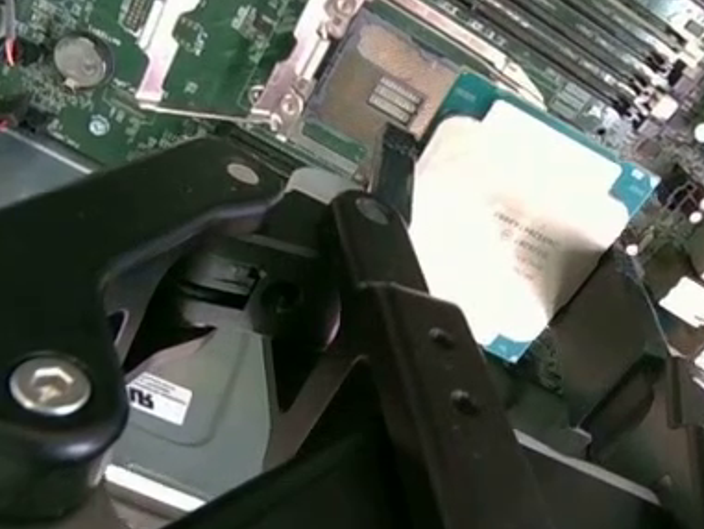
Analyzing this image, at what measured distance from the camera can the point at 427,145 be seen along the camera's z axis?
137mm

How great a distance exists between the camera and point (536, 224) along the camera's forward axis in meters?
0.144

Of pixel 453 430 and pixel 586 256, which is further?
pixel 586 256

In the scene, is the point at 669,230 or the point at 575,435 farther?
the point at 669,230

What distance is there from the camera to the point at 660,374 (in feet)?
0.385

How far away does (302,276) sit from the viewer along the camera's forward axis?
4.31 inches

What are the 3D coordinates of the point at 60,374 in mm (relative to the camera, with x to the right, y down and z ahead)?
(-26, 10, 69)

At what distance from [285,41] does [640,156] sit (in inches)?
5.98

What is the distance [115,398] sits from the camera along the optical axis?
0.227 ft

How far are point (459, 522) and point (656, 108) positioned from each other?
0.242 meters

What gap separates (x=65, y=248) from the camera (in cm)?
8.3

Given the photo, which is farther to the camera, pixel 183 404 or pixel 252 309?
pixel 183 404

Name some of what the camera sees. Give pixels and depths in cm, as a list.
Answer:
- cpu (521, 217): 14.3 cm

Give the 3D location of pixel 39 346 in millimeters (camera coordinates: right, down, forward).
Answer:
(-29, 8, 71)

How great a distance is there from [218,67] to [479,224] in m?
0.186

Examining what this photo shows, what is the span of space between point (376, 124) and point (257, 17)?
2.40 inches

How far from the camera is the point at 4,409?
64 millimetres

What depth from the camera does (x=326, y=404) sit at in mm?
95
